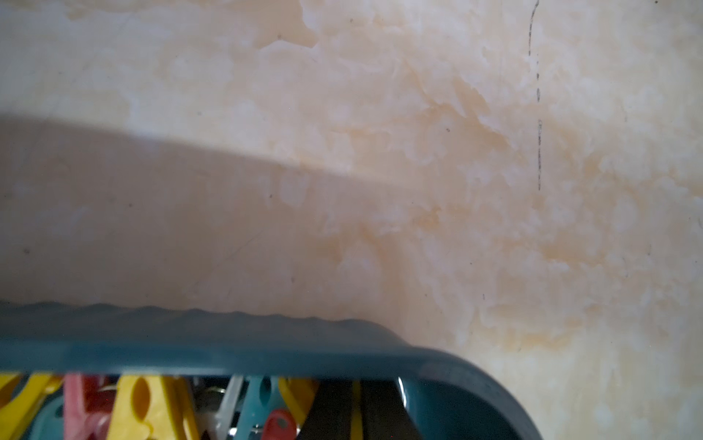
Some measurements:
Question: which of the point at (549, 321) and the point at (374, 195) does the camera see from farther away
Answer in JSON.
Answer: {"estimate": "point at (549, 321)"}

